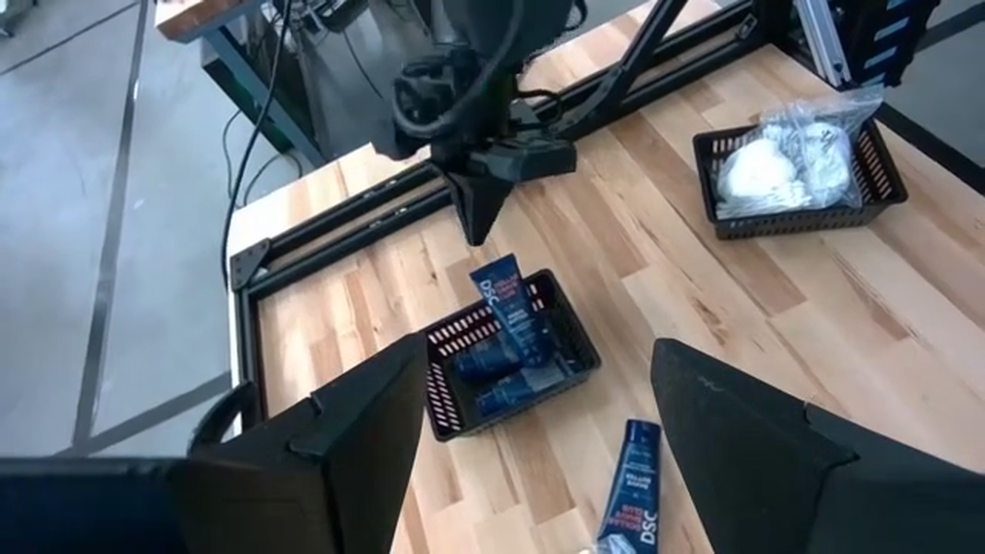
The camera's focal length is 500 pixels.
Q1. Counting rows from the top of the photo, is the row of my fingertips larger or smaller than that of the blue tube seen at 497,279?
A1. larger

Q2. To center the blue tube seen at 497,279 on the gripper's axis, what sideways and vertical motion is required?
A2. 1.0 cm to the left, 9.5 cm down

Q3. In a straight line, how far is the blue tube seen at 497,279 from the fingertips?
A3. 33.6 cm

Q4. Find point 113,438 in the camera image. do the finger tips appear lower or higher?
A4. higher

